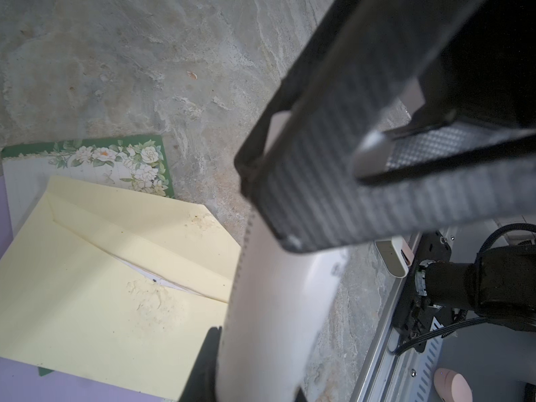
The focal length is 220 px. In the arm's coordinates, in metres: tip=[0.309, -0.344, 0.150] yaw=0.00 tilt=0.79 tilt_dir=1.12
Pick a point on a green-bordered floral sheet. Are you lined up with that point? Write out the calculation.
Green-bordered floral sheet: at (93, 163)
Spot straight below the gripper: (235, 343)
Offset right in the image ~ -0.081 m
Offset up in the image ~ 0.115 m
Image right, in the arm's axes = (cos(yaw), sin(yaw)) = (cos(0.00), sin(0.00)) = (1.000, 0.000)
Image up, in the arm's axes = (-sin(yaw), cos(yaw)) = (0.000, 1.000)
Move = offset right * image right + offset up * image up = -0.081 * (1.000, 0.000) + 0.115 * (0.000, 1.000) = (-0.081, 0.115) m
New position = tip + move = (0.309, -0.344) + (-0.081, 0.115) = (0.228, -0.229) m
Length of the move = sqrt((-0.081)**2 + 0.115**2) = 0.141 m
Lined up (within 0.02 m)? 0.141 >= 0.02, so no
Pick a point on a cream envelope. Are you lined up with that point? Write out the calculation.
Cream envelope: at (101, 295)
Spot straight below the gripper: (235, 343)
Offset right in the image ~ -0.063 m
Offset up in the image ~ 0.009 m
Image right, in the arm's axes = (cos(yaw), sin(yaw)) = (cos(0.00), sin(0.00)) = (1.000, 0.000)
Image up, in the arm's axes = (-sin(yaw), cos(yaw)) = (0.000, 1.000)
Move = offset right * image right + offset up * image up = -0.063 * (1.000, 0.000) + 0.009 * (0.000, 1.000) = (-0.063, 0.009) m
New position = tip + move = (0.309, -0.344) + (-0.063, 0.009) = (0.246, -0.335) m
Length of the move = sqrt((-0.063)**2 + 0.009**2) = 0.064 m
Lined up (within 0.02 m)? 0.064 >= 0.02, so no
